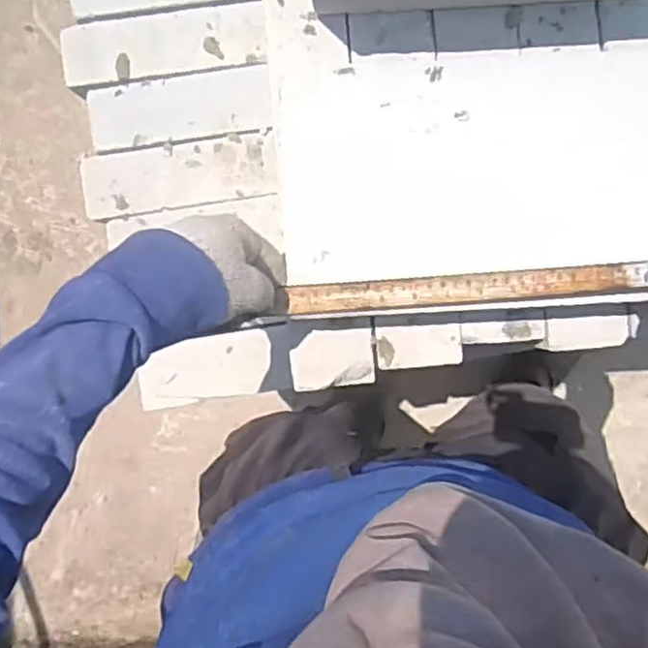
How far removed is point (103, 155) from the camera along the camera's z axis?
0.815 m

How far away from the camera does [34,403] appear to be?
387 millimetres

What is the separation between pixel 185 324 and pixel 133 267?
53 mm

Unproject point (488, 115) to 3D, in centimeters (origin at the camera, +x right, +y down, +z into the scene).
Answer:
(13.0, -16.4, 53.4)

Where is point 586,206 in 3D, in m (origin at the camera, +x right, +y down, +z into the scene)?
(0.205, -0.092, 0.529)

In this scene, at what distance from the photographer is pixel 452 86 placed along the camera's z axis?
535mm

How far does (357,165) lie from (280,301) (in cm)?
12.2

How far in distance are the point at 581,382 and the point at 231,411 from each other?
0.696 m

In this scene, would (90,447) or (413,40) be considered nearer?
(413,40)

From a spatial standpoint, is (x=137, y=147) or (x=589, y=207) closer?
(x=589, y=207)

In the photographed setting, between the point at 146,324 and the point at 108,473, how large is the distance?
1108mm

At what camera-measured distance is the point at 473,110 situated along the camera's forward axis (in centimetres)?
53.5

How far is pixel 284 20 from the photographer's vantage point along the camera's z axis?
61.2 centimetres

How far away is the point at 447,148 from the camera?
1.770 feet

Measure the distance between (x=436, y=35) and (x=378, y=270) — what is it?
0.752 feet

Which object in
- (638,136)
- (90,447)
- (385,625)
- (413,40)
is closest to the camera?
(385,625)

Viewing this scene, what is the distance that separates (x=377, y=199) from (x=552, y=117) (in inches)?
5.96

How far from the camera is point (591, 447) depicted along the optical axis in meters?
1.388

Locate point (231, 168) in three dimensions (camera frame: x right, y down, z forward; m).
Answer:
(-0.106, -0.184, 0.817)

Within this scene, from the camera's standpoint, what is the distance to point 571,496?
61.0 centimetres

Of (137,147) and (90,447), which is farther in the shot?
(90,447)

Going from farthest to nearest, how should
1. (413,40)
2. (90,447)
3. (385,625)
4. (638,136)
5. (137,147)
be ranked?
(90,447), (137,147), (413,40), (638,136), (385,625)

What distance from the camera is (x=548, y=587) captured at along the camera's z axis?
0.325m
